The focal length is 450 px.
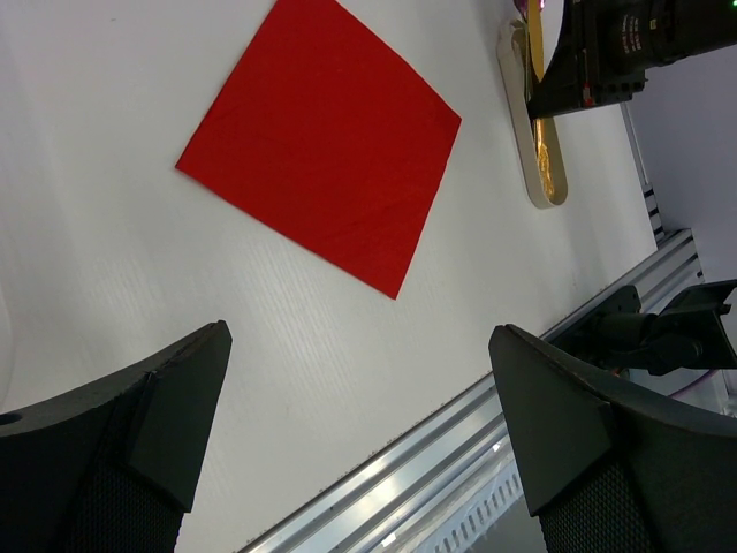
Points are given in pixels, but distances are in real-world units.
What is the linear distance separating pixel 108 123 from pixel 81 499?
0.900 feet

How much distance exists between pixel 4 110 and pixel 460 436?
413 mm

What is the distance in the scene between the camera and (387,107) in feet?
1.306

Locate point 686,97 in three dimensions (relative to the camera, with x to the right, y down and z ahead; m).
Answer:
(0.453, -0.260, 0.639)

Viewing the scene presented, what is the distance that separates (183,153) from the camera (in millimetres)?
303

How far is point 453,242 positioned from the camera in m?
0.431

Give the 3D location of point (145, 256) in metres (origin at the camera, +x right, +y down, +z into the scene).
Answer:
(-0.143, -0.015, 0.287)

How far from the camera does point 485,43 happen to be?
47.5cm

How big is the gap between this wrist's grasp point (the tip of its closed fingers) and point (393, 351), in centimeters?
24.2

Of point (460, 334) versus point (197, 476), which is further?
point (460, 334)

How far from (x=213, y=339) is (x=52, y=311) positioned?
0.611 ft

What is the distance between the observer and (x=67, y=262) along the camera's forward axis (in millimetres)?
264

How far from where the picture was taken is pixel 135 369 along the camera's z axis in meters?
0.101

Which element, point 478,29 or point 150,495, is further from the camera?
point 478,29

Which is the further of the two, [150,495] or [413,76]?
[413,76]

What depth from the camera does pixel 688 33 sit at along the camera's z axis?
1.097ft

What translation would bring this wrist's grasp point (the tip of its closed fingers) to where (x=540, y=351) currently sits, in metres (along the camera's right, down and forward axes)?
(0.047, 0.000, -0.035)

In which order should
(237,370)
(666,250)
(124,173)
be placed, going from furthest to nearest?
1. (666,250)
2. (237,370)
3. (124,173)

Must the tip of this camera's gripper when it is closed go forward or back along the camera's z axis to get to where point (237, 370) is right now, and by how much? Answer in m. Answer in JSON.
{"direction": "forward", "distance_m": 0.165}

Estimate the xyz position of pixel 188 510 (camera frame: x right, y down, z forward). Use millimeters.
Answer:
(-47, 60, 117)

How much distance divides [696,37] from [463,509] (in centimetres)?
43.1

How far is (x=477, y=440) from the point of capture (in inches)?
16.98

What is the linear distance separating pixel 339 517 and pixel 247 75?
1.121 ft

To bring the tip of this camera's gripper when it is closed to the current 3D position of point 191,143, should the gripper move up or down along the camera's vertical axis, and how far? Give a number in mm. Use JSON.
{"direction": "up", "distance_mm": 110}

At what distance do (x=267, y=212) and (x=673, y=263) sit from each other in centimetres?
62.5

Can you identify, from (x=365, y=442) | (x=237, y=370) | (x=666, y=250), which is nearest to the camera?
(x=237, y=370)

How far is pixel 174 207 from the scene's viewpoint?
0.977ft
